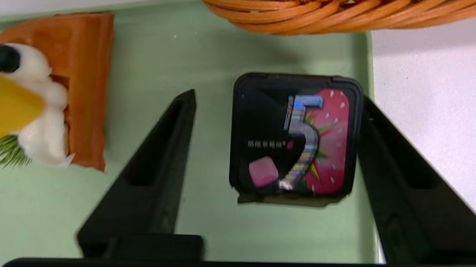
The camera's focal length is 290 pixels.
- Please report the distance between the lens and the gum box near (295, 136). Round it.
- It's roughly 9 centimetres from the lens.
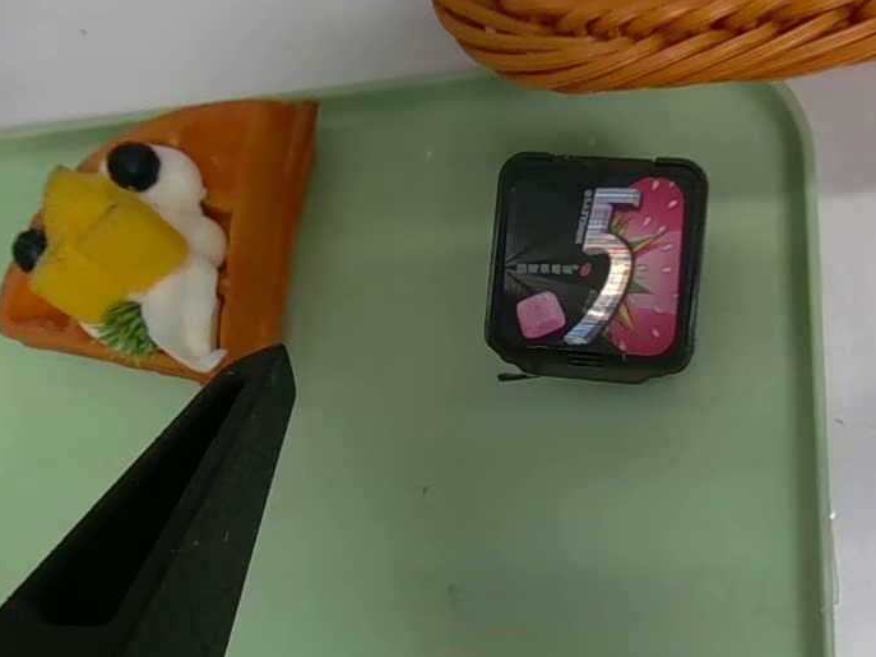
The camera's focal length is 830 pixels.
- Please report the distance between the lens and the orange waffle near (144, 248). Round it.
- It's roughly 21 centimetres from the lens.
